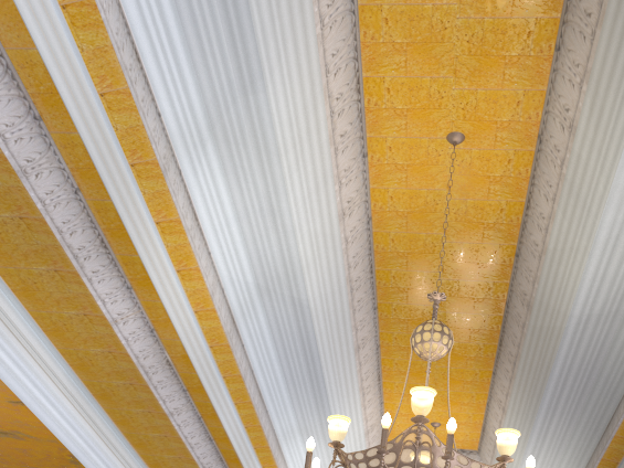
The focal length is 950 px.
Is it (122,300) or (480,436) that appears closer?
(122,300)

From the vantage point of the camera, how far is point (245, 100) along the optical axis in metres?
4.61

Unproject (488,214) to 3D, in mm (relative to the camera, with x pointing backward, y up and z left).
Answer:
(-5949, 89, -1033)

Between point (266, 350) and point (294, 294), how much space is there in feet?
2.28

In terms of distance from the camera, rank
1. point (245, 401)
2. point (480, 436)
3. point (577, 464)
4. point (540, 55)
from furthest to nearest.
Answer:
point (480, 436), point (577, 464), point (245, 401), point (540, 55)

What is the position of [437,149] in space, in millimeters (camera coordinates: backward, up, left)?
(-5522, 417, -668)

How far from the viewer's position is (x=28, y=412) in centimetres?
491

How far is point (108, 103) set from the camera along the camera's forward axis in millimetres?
4142

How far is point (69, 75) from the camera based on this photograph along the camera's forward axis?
3878 millimetres

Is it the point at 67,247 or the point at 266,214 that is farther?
the point at 266,214

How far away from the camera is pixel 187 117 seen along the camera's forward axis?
4595mm

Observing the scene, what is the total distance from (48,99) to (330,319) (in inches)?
120

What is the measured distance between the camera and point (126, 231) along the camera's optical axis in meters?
4.56

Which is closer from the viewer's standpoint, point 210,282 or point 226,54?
point 226,54

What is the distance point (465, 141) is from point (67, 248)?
219 centimetres

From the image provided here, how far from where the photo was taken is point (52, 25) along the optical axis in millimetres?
3727

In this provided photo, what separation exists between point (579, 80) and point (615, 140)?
0.33 metres

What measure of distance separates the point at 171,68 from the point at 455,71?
4.75 ft

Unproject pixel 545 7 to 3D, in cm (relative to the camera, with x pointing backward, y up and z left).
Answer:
(-467, 92, -99)

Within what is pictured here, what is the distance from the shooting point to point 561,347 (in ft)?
20.2

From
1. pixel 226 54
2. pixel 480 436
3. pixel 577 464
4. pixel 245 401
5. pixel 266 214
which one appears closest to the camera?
pixel 226 54

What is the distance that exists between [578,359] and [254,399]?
7.17 ft

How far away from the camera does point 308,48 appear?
4639 millimetres
